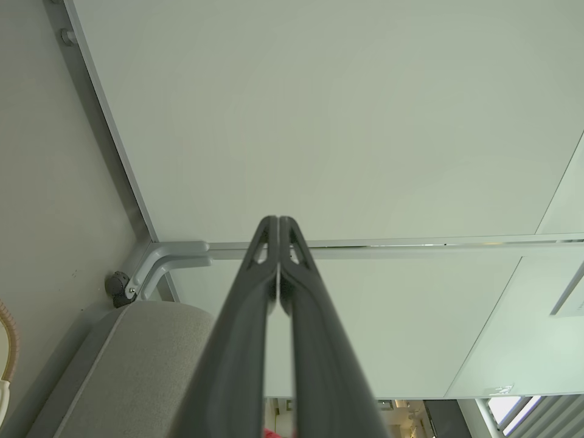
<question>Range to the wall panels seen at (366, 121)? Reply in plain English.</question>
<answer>The picture puts the wall panels seen at (366, 121) at a depth of 711 mm.</answer>
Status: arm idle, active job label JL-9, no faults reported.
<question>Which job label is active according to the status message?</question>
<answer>JL-9</answer>
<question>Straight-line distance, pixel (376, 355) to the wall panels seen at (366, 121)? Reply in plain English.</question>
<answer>The distance from pixel (376, 355) to the wall panels seen at (366, 121) is 1074 mm.</answer>
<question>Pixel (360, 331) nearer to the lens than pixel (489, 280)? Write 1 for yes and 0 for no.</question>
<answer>0</answer>
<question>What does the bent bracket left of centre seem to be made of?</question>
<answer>Metal</answer>
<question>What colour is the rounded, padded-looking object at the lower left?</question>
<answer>Grey</answer>
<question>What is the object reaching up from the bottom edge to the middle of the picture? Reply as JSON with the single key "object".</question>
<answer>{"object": "gripper"}</answer>
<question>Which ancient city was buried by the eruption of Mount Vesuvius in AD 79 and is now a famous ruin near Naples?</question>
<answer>The city was Pompeii.</answer>
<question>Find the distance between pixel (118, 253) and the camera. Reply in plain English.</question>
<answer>The distance from the camera to pixel (118, 253) is 848 mm.</answer>
